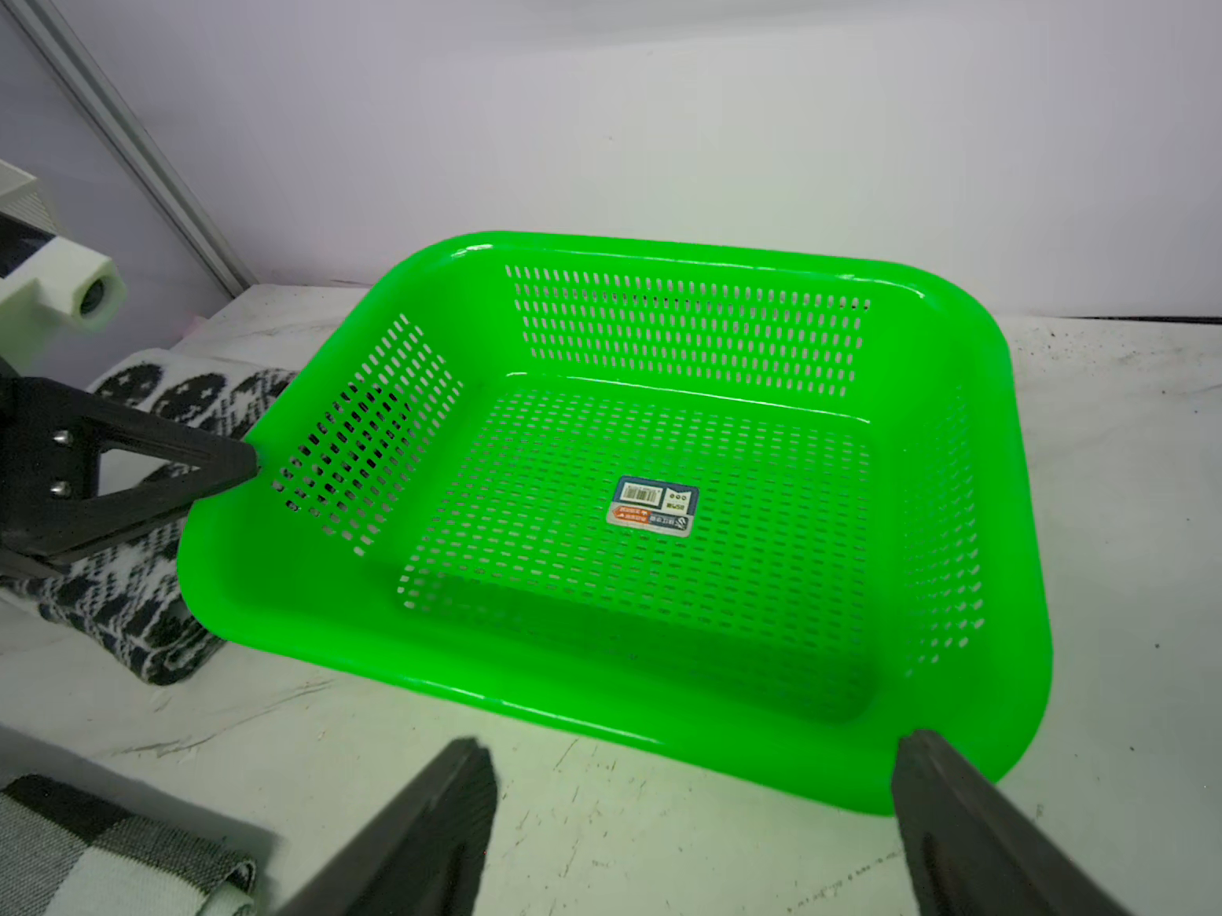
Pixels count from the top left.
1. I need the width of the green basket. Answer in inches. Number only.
10.6
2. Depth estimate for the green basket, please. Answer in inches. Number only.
11.9
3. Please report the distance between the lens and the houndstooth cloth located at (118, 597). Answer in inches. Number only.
12.7
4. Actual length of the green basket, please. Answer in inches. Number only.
15.0
